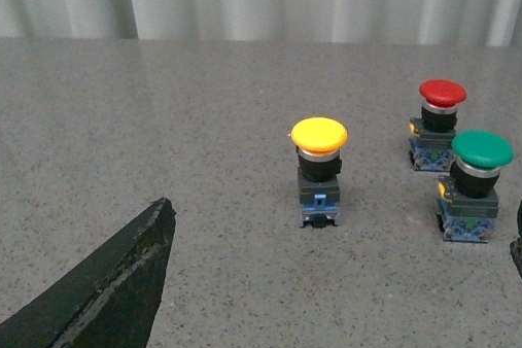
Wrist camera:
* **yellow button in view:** 1
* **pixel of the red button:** x=442, y=113
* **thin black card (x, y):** can't see any thin black card
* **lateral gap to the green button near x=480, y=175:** 10.5 centimeters to the right
